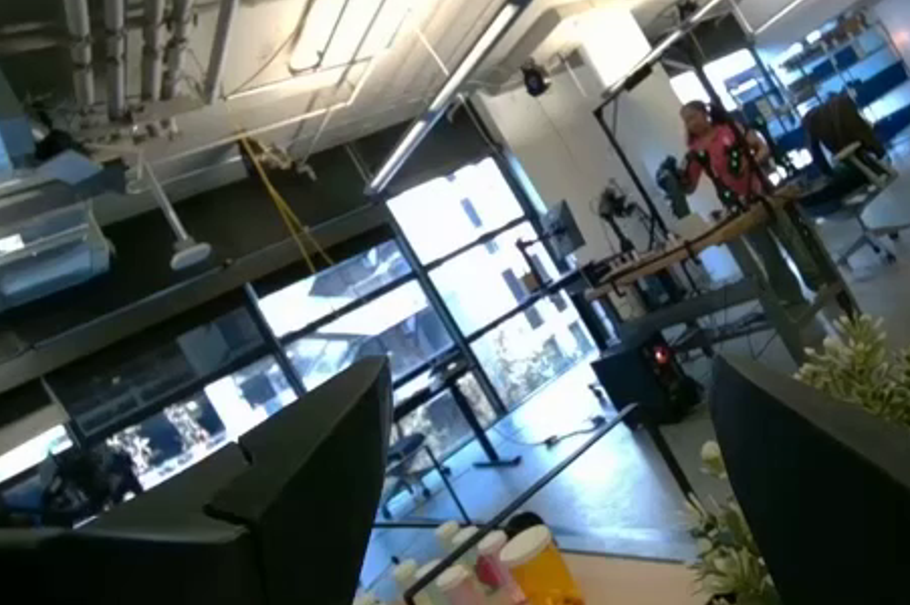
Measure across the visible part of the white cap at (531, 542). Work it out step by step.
Actual size ≈ 4.5 cm
Endpoints: (502, 562), (549, 531)
Size in the image = √((549 − 502)² + (562 − 531)²) = 56 px
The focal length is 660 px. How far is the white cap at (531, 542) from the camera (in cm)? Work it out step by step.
Distance = focal length × actual size ÷ size in the image = 660 × 4.5 ÷ 56 = 53.0 cm
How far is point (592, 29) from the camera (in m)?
4.37
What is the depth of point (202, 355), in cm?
352.8
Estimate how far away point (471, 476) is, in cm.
378.5
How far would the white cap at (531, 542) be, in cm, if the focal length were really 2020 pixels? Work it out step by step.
Distance = focal length × actual size ÷ size in the image = 2020 × 4.5 ÷ 56 = 162.3 cm
